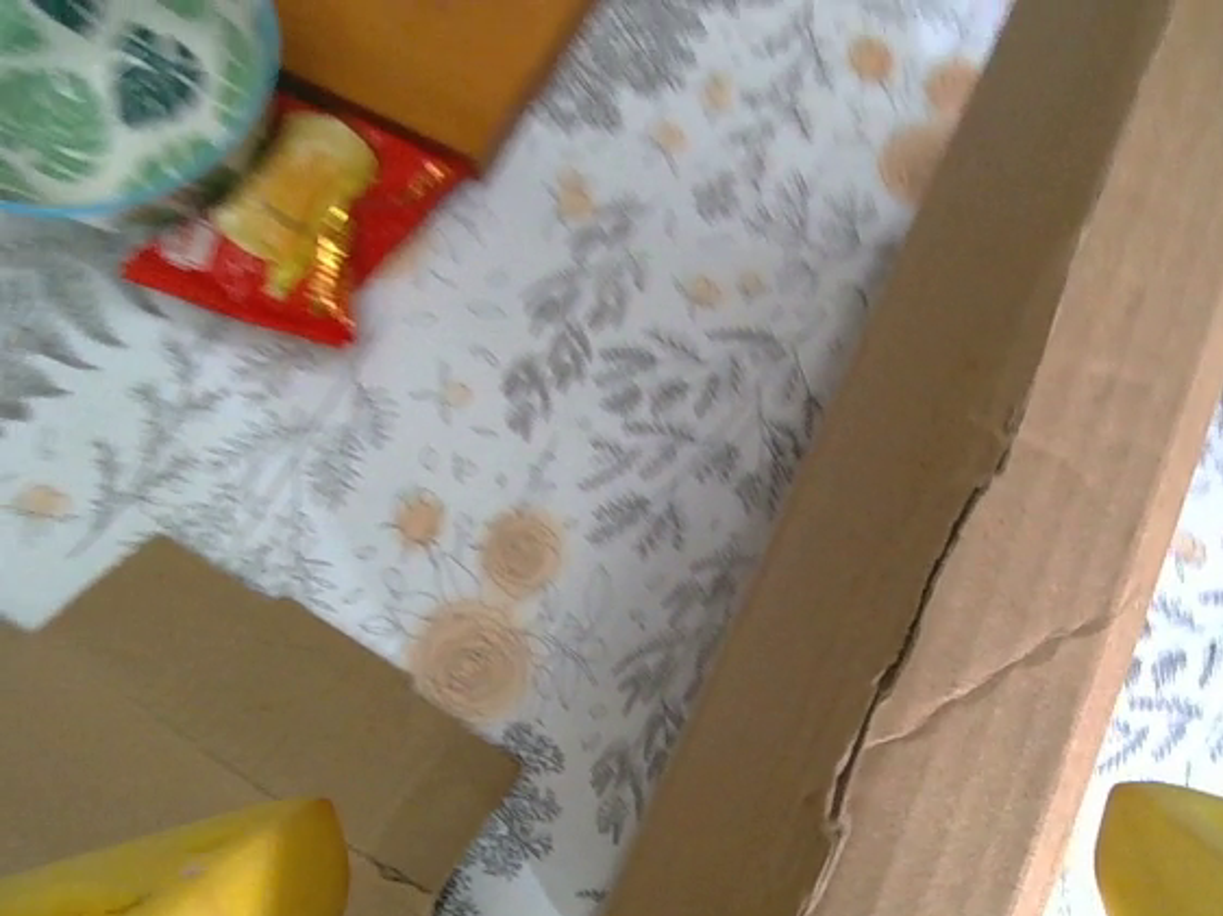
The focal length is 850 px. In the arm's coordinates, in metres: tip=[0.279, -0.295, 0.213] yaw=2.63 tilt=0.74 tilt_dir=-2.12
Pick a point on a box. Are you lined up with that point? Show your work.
Box: at (838, 875)
Where the gripper would land if lowered straight down: (699, 793)
Offset right in the picture ≈ 0.017 m
Offset up in the picture ≈ -0.008 m
Picture right, in the arm's axes = (cos(yaw), sin(yaw)) = (cos(2.63), sin(2.63)) = (-0.872, 0.490)
Picture up, in the arm's axes = (-sin(yaw), cos(yaw)) = (-0.490, -0.872)
Move = offset right * picture right + offset up * picture up = 0.017 * (-0.872, 0.490) + (-0.008) * (-0.490, -0.872) = (-0.011, 0.015) m
New position = tip + move = (0.279, -0.295) + (-0.011, 0.015) = (0.268, -0.280) m
Length of the move = sqrt((-0.011)^2 + 0.015^2) = 0.019 m
Lined up (within 0.02 m)? 0.019 < 0.02, so yes
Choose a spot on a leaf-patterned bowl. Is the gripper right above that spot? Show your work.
Leaf-patterned bowl: at (133, 98)
Where the gripper would land if lowered straight down: (699, 793)
Offset right in the picture ≈ -0.215 m
Offset up in the picture ≈ 0.257 m
Picture right, in the arm's axes = (cos(yaw), sin(yaw)) = (cos(2.63), sin(2.63)) = (-0.872, 0.490)
Picture up, in the arm's axes = (-sin(yaw), cos(yaw)) = (-0.490, -0.872)
Move = offset right * picture right + offset up * picture up = -0.215 * (-0.872, 0.490) + 0.257 * (-0.490, -0.872) = (0.062, -0.329) m
New position = tip + move = (0.279, -0.295) + (0.062, -0.329) = (0.341, -0.624) m
Length of the move = sqrt(0.062^2 + (-0.329)^2) = 0.335 m
Lined up (within 0.02 m)? 0.335 >= 0.02, so no
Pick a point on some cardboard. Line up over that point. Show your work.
Cardboard: at (451, 70)
Where the gripper would land if lowered straight down: (699, 793)
Offset right in the picture ≈ -0.092 m
Offset up in the picture ≈ 0.265 m
Picture right, in the arm's axes = (cos(yaw), sin(yaw)) = (cos(2.63), sin(2.63)) = (-0.872, 0.490)
Picture up, in the arm's axes = (-sin(yaw), cos(yaw)) = (-0.490, -0.872)
Move = offset right * picture right + offset up * picture up = -0.092 * (-0.872, 0.490) + 0.265 * (-0.490, -0.872) = (-0.050, -0.276) m
New position = tip + move = (0.279, -0.295) + (-0.050, -0.276) = (0.229, -0.571) m
Length of the move = sqrt((-0.050)^2 + (-0.276)^2) = 0.280 m
Lined up before the move (within 0.02 m)? 0.280 >= 0.02, so no
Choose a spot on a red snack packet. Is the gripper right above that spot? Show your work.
Red snack packet: at (277, 260)
Where the gripper would land if lowered straight down: (699, 793)
Offset right in the picture ≈ -0.147 m
Offset up in the picture ≈ 0.181 m
Picture right, in the arm's axes = (cos(yaw), sin(yaw)) = (cos(2.63), sin(2.63)) = (-0.872, 0.490)
Picture up, in the arm's axes = (-sin(yaw), cos(yaw)) = (-0.490, -0.872)
Move = offset right * picture right + offset up * picture up = -0.147 * (-0.872, 0.490) + 0.181 * (-0.490, -0.872) = (0.039, -0.230) m
New position = tip + move = (0.279, -0.295) + (0.039, -0.230) = (0.318, -0.525) m
Length of the move = sqrt(0.039^2 + (-0.230)^2) = 0.233 m
Lined up (within 0.02 m)? 0.233 >= 0.02, so no
